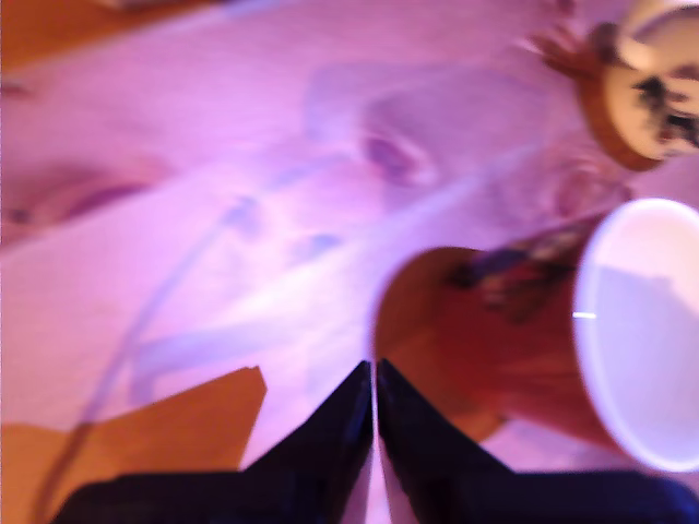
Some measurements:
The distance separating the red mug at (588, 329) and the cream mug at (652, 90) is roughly 19.8 centimeters.
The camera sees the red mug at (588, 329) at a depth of 13.7 centimeters.
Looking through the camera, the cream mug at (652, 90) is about 26.8 centimeters away.
